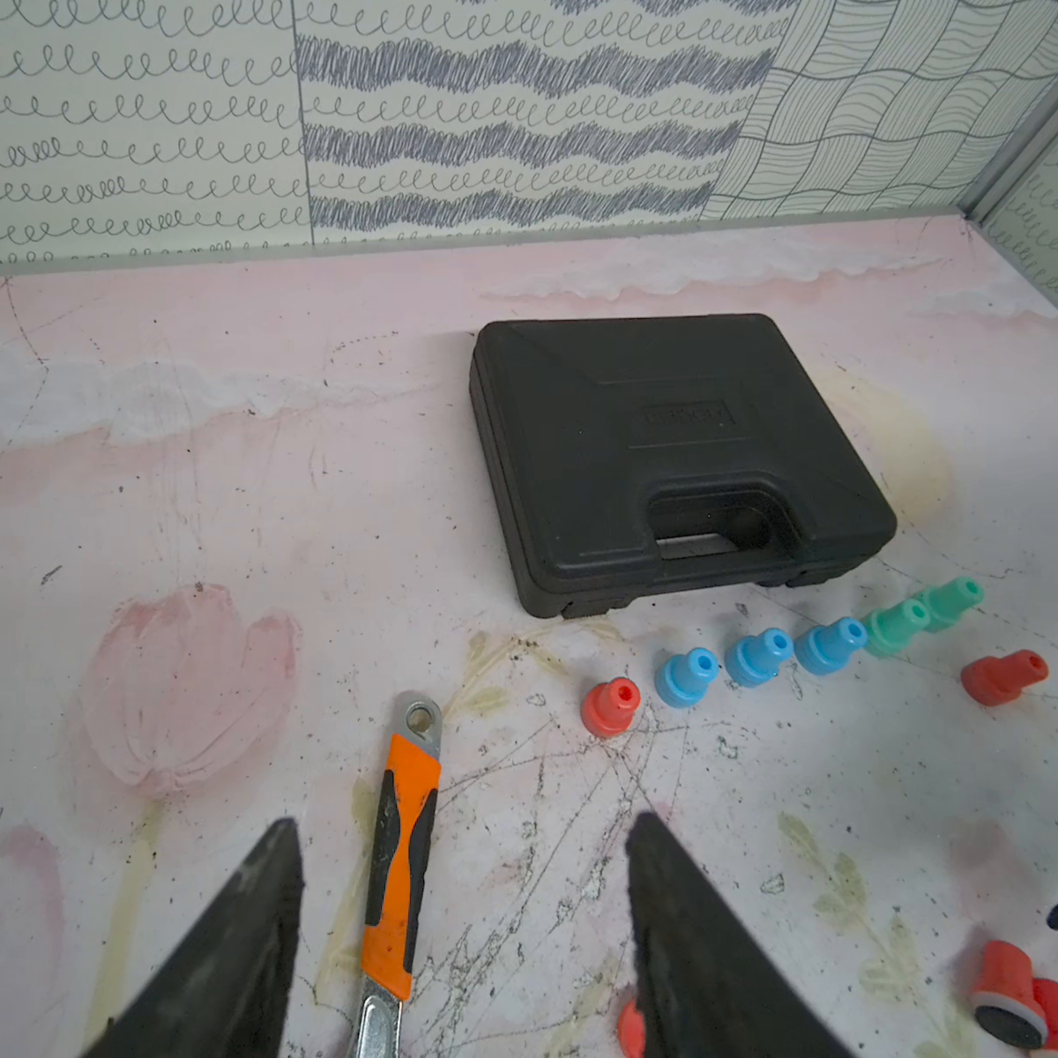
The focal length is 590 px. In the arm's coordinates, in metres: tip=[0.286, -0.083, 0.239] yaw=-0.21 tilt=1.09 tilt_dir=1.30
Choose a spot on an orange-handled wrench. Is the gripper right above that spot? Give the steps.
Orange-handled wrench: at (399, 870)
Spot straight below the gripper: (412, 926)
Offset right in the image ≈ -0.006 m
Offset up in the image ≈ 0.020 m
Image right, in the arm's axes = (cos(yaw), sin(yaw)) = (cos(-0.21), sin(-0.21)) = (0.978, -0.208)
Image up, in the arm's axes = (-sin(yaw), cos(yaw)) = (0.208, 0.978)
Move = offset right * image right + offset up * image up = -0.006 * (0.978, -0.208) + 0.020 * (0.208, 0.978) = (-0.002, 0.021) m
Goal = tip + move = (0.286, -0.083) + (-0.002, 0.021) = (0.284, -0.062) m
Distance to move = sqrt((-0.002)^2 + 0.021^2) = 0.021 m
Lined up (within 0.02 m)? 0.021 >= 0.02, so no
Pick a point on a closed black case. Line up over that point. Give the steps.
Closed black case: at (673, 447)
Spot straight below the gripper: (412, 926)
Offset right in the image ≈ 0.145 m
Offset up in the image ≈ 0.228 m
Image right, in the arm's axes = (cos(yaw), sin(yaw)) = (cos(-0.21), sin(-0.21)) = (0.978, -0.208)
Image up, in the arm's axes = (-sin(yaw), cos(yaw)) = (0.208, 0.978)
Move = offset right * image right + offset up * image up = 0.145 * (0.978, -0.208) + 0.228 * (0.208, 0.978) = (0.189, 0.193) m
Goal = tip + move = (0.286, -0.083) + (0.189, 0.193) = (0.475, 0.110) m
Distance to move = sqrt(0.189^2 + 0.193^2) = 0.270 m
Lined up already (within 0.02 m)? 0.270 >= 0.02, so no
